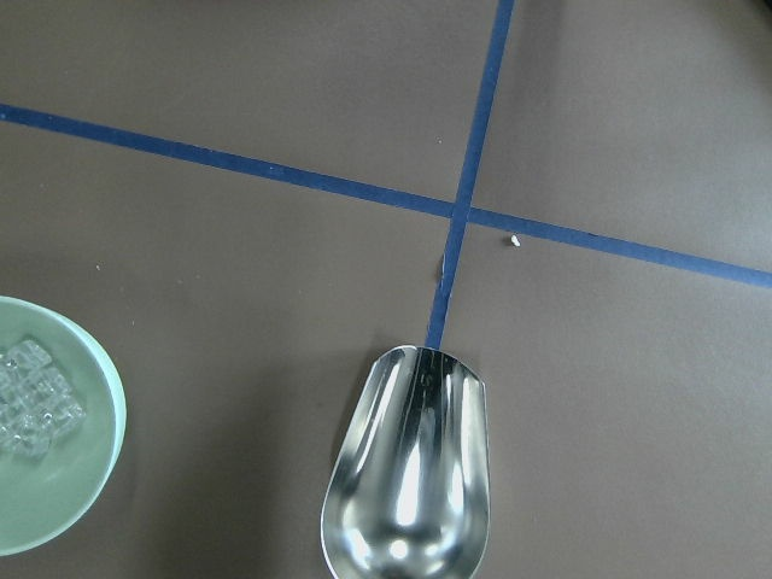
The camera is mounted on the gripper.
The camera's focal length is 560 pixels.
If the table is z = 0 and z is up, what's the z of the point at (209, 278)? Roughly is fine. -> 0 mm
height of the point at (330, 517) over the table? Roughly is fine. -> 40 mm
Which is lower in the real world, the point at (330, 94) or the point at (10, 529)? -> the point at (330, 94)
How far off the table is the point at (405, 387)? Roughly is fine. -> 19 mm
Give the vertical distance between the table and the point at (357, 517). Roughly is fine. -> 30 mm
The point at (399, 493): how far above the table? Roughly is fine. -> 26 mm
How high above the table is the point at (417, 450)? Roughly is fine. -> 23 mm
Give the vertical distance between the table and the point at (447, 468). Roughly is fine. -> 23 mm
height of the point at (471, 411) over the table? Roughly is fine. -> 16 mm
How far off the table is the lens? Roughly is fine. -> 355 mm
